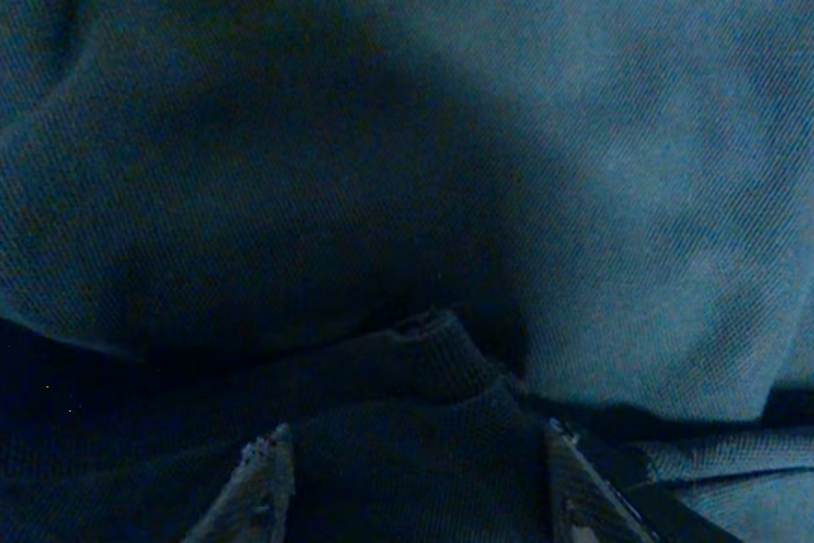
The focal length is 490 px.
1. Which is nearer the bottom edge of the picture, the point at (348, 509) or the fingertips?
The point at (348, 509) is nearer the bottom of the picture than the fingertips.
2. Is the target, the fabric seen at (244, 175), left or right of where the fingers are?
With respect to the fingers, the fabric seen at (244, 175) is located on the left.
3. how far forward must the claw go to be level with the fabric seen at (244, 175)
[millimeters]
Moving straight along its axis, the tool tip reaches the level of the fabric seen at (244, 175) after 24 millimeters.
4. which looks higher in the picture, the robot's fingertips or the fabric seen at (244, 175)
The fabric seen at (244, 175) is higher in the picture.
